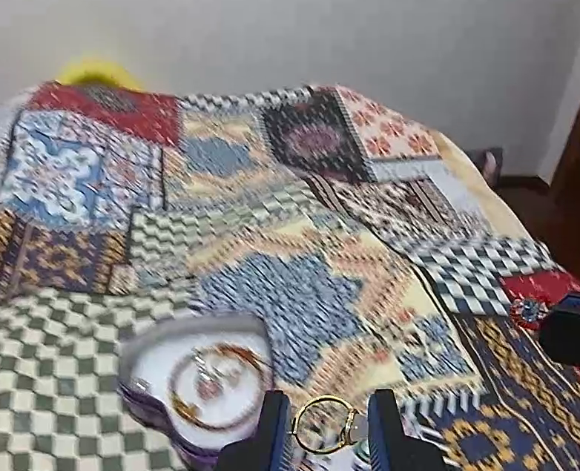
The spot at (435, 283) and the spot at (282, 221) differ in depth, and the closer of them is the spot at (435, 283).
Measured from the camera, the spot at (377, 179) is 68 centimeters away.
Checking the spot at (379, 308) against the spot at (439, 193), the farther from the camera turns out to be the spot at (439, 193).
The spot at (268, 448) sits 9 centimeters from the camera.
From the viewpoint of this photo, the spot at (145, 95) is 77 centimeters away.
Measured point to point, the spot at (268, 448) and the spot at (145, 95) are 79 centimeters apart.
